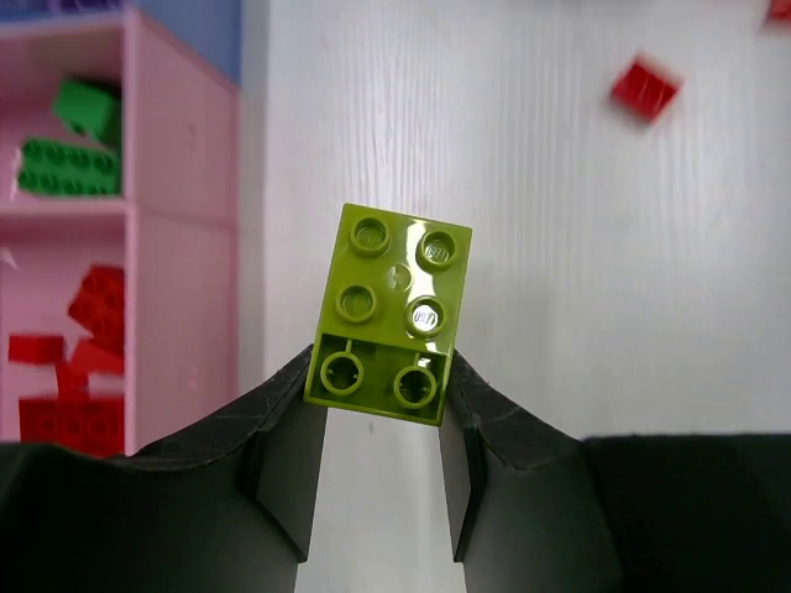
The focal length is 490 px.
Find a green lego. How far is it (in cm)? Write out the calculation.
Pixel: (386, 336)
Edge pixels: (372, 412), (409, 216)
Size in pixels = √((409 - 372)² + (412 - 216)²) = 199 px
Actual size ≈ 4.8 cm
Distance from the camera = focal length · actual size / size in pixels = 490 · 4.8 / 199 = 11.8 cm
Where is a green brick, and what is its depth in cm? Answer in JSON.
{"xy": [89, 110], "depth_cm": 23.5}
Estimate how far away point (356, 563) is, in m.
0.247
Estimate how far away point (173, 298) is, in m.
0.208
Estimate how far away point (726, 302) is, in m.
0.208
